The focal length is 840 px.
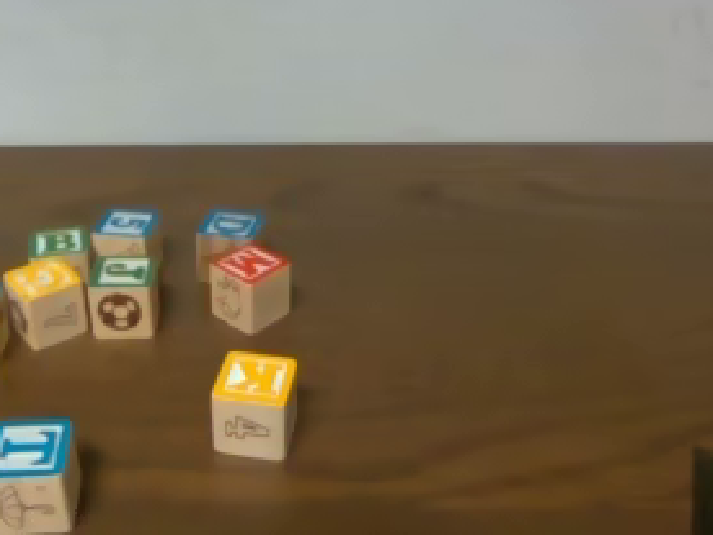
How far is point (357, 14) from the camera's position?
56.2 centimetres

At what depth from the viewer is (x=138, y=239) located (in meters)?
0.428

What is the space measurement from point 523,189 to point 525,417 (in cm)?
22.4

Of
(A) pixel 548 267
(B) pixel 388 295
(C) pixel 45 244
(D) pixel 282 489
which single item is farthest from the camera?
(A) pixel 548 267

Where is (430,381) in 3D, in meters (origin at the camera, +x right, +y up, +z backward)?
(0.032, -0.052, -0.389)

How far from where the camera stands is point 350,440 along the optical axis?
1.158 ft

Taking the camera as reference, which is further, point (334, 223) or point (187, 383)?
point (334, 223)

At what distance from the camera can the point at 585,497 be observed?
33.4 centimetres

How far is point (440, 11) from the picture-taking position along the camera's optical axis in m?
0.566

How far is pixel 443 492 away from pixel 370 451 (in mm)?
34

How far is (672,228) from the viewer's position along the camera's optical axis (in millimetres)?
525

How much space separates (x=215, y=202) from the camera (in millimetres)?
530

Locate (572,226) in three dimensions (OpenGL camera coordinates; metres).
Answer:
(0.126, 0.025, -0.522)

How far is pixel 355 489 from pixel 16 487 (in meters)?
0.128

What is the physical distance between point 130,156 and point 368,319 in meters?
0.251

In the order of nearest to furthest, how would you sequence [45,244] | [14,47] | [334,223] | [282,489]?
[282,489] → [45,244] → [334,223] → [14,47]

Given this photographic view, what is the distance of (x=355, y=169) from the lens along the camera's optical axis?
1.902 ft

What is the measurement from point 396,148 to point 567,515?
342mm

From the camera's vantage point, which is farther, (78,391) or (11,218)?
(11,218)

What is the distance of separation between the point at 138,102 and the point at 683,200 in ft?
1.206

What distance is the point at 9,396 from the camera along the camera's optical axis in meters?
0.360

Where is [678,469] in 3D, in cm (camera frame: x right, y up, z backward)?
(12.6, -8.0, -35.2)
